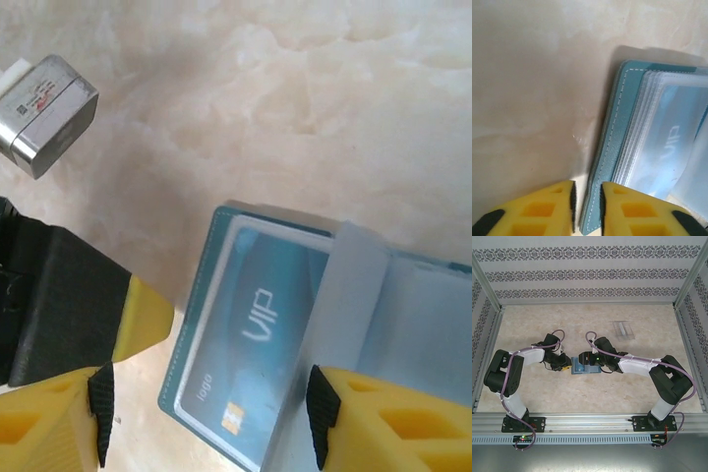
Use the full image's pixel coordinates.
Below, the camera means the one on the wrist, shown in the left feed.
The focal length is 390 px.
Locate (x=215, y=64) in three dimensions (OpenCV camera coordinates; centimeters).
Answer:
(-1.1, -9.5, 21.4)

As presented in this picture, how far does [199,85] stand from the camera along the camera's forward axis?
21.8cm

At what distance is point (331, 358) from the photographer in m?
0.117

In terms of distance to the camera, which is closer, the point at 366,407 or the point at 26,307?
the point at 366,407

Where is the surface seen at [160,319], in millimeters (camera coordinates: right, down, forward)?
(-34, 37, 171)

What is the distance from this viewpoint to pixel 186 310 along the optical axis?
18.5 centimetres

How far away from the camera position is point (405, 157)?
15.4 cm

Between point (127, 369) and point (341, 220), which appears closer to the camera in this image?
point (341, 220)

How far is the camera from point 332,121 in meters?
0.172

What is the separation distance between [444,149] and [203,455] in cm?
16.3

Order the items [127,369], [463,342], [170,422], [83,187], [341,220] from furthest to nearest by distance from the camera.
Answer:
1. [83,187]
2. [127,369]
3. [170,422]
4. [341,220]
5. [463,342]

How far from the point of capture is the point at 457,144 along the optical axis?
0.477 ft

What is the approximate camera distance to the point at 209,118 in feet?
0.686

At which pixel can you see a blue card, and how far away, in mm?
[253,334], 157 mm

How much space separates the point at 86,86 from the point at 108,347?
10.8 cm

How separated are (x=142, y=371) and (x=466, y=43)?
0.204m

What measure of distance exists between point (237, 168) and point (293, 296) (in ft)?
0.243

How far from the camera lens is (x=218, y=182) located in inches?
7.81
